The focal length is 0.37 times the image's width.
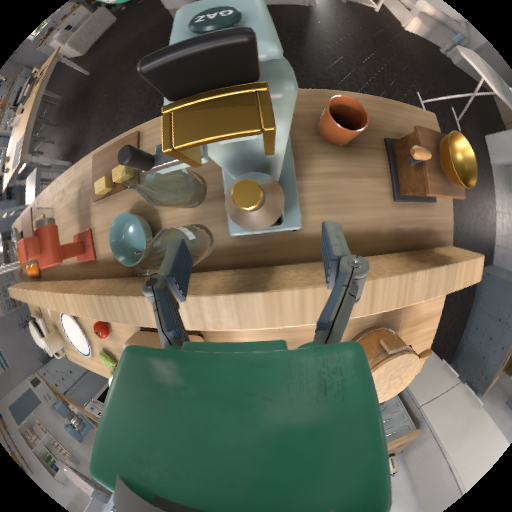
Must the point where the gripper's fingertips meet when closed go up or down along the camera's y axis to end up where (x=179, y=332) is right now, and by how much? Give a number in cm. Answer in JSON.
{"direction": "down", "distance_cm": 3.7}

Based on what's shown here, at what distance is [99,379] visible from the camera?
5.064 feet

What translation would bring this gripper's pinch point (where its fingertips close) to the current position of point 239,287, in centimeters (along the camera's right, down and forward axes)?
(-2.5, 5.7, 18.1)

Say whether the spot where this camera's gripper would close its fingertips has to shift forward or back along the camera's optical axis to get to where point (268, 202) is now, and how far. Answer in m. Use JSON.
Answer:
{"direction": "forward", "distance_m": 0.028}

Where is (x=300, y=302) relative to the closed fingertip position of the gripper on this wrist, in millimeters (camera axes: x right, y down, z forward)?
(70, 76, 153)

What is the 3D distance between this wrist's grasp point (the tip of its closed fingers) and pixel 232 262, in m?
0.300

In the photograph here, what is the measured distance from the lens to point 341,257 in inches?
3.47

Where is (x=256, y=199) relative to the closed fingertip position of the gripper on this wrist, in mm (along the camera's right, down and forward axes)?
(3, -33, -2)

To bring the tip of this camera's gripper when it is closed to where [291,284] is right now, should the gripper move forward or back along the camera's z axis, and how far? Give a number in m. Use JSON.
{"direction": "forward", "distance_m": 0.166}

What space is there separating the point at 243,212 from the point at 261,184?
0.028 m

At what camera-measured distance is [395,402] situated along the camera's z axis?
104.3 centimetres

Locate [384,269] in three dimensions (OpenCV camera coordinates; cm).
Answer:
(23.2, 2.4, 29.1)

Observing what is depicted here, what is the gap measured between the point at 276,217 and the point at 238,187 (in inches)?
2.58

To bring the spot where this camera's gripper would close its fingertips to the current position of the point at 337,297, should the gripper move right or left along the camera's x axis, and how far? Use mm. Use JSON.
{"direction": "right", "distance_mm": 34}

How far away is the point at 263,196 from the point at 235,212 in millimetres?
36

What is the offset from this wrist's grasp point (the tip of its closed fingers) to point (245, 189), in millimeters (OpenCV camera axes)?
(-5, -40, -3)

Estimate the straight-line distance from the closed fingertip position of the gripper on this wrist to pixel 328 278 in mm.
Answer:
54

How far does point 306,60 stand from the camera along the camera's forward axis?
96.1 cm

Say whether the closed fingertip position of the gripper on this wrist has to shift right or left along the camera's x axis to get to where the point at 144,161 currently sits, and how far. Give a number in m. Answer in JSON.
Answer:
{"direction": "left", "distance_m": 0.062}

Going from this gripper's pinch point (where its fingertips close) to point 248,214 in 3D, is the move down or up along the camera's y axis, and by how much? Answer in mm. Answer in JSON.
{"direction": "up", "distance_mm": 29}
